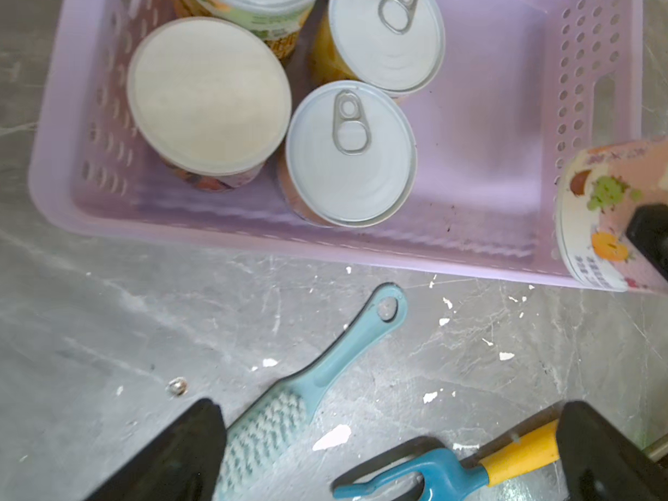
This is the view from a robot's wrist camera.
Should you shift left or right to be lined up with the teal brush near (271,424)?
left
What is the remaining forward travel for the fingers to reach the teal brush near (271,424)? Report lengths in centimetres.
8.1
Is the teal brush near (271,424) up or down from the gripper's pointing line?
down
